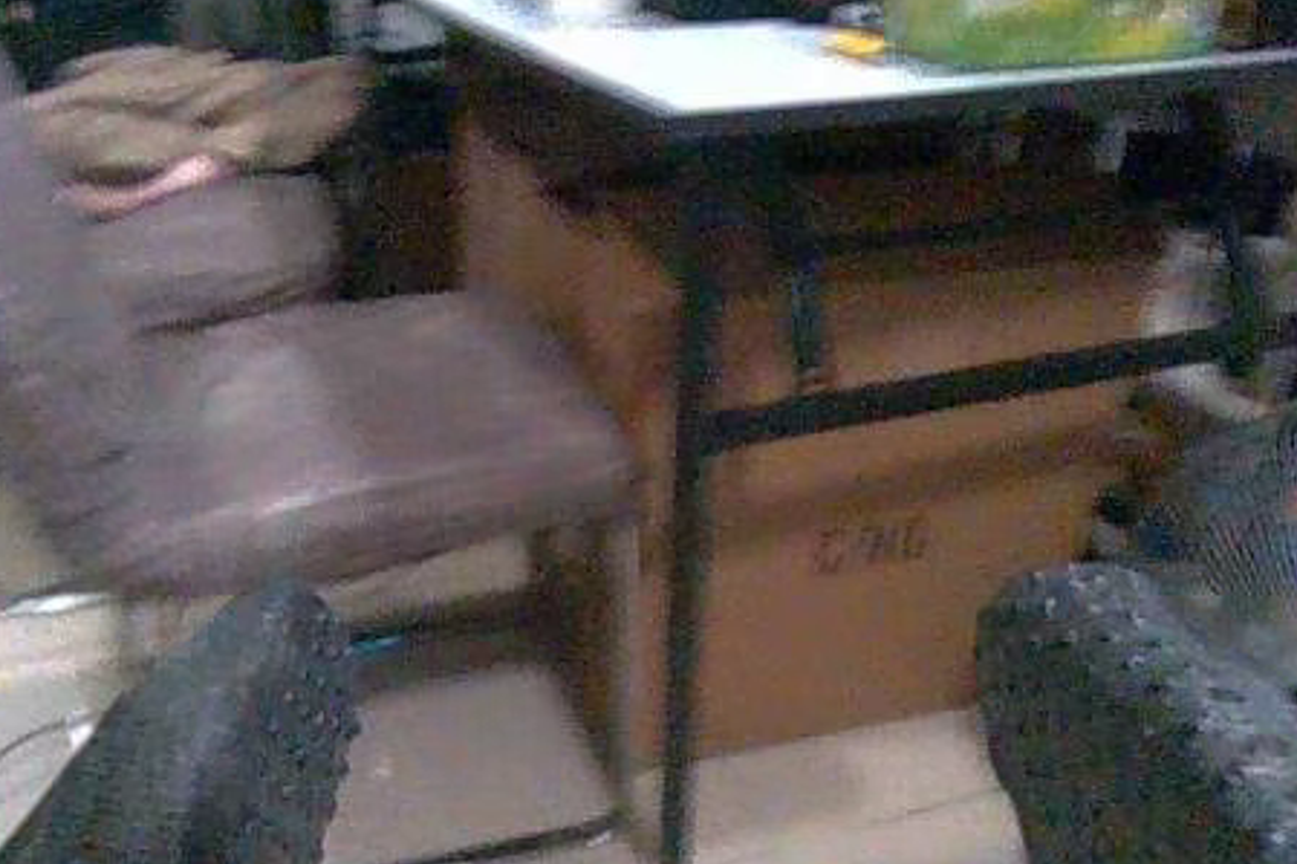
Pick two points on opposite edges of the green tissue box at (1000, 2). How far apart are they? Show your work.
True size ≈ 21.6 cm
Endpoints: (879, 2), (1220, 2)
Size in pixels = 1220 − 879 = 341 px
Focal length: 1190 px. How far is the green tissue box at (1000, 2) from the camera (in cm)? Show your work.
Distance = focal length × true size ÷ size in pixels = 1190 × 21.6 ÷ 341 = 75.4 cm
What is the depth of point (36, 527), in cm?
82.4
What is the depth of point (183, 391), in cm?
103.0
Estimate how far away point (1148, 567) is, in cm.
97.5
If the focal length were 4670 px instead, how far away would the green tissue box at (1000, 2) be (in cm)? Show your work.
Distance = focal length × true size ÷ size in pixels = 4670 × 21.6 ÷ 341 = 295.8 cm
